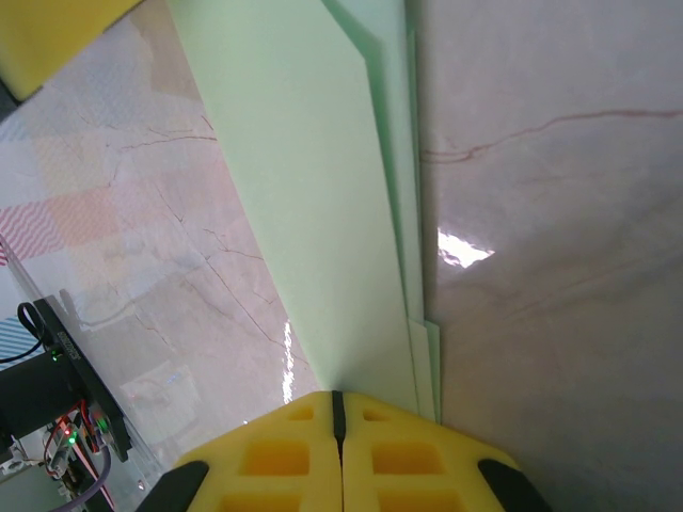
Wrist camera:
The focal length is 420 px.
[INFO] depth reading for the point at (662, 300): 4 cm
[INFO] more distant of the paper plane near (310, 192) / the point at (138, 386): the point at (138, 386)
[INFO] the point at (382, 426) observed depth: 7 cm
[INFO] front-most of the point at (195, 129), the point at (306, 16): the point at (306, 16)
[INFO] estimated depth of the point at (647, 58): 4 cm
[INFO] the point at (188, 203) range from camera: 12 cm
